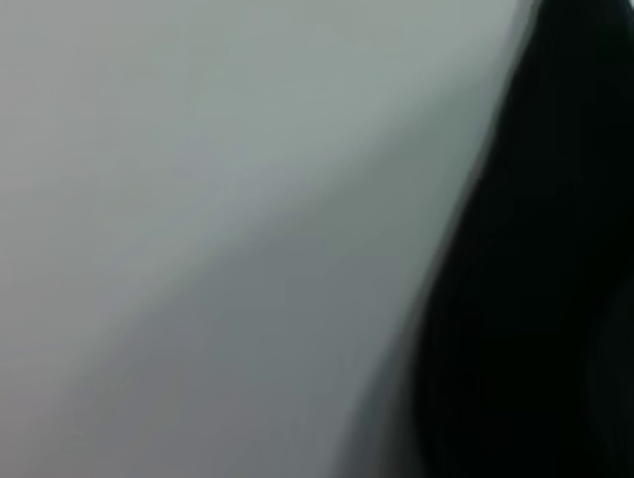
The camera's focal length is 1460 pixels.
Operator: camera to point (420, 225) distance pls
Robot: 23.4 cm.
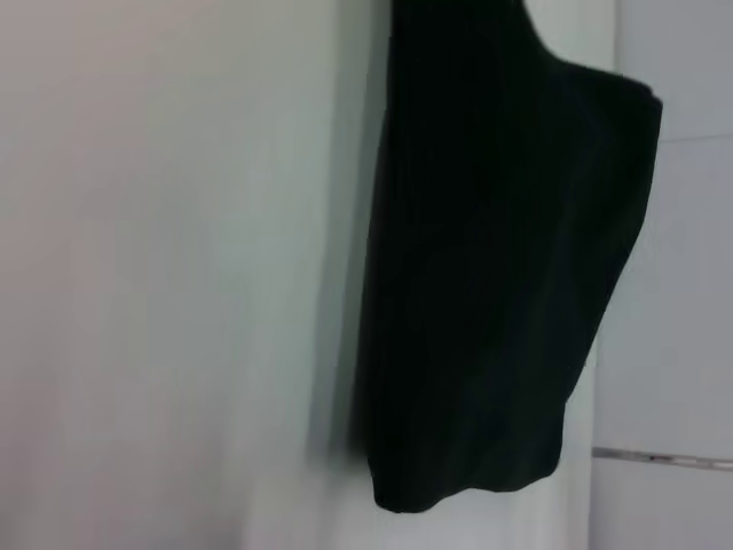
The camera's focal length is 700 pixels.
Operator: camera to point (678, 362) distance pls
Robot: 75.4 cm.
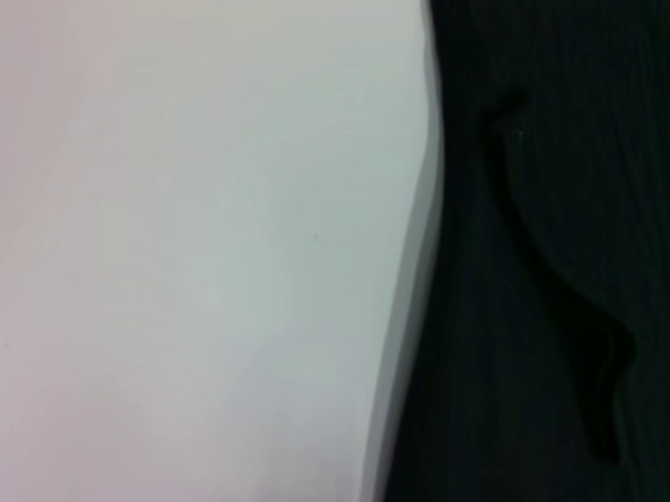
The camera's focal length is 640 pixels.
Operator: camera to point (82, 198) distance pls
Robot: 16.6 cm.
